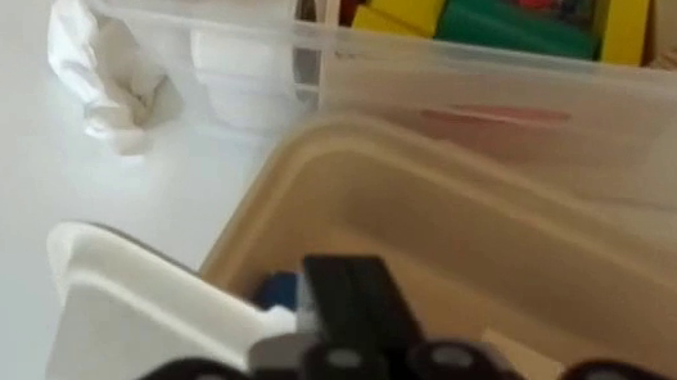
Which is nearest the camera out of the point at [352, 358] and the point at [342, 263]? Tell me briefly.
That's the point at [352, 358].

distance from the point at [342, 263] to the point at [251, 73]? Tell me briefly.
Just about 18.6 centimeters.

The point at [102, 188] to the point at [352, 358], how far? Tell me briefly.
Best guess: 29.7 centimeters.

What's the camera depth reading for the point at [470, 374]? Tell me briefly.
That's 12.9 centimeters.

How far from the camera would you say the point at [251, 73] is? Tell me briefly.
34.5 centimeters or so.

